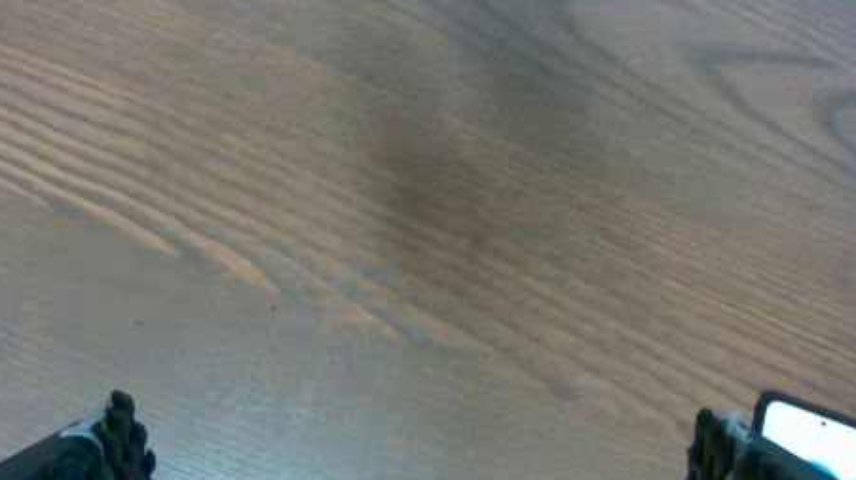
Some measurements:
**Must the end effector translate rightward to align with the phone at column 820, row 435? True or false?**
true

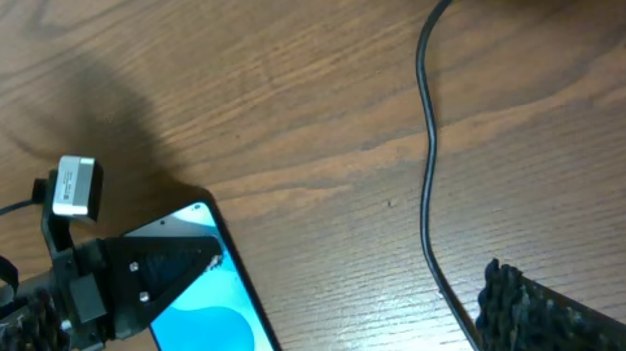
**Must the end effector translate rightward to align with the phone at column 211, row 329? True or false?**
false

